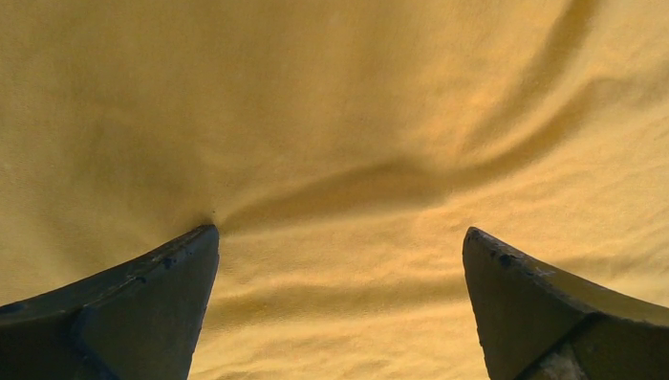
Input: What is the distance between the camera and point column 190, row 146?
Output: Roughly 13.7cm.
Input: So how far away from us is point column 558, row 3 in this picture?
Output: Roughly 15.2cm.
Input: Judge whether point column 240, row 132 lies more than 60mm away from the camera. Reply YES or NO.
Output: YES.
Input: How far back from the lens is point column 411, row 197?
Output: Roughly 17.0cm.
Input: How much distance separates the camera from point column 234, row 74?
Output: Roughly 13.1cm.
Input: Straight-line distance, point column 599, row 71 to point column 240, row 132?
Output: Roughly 15.1cm.
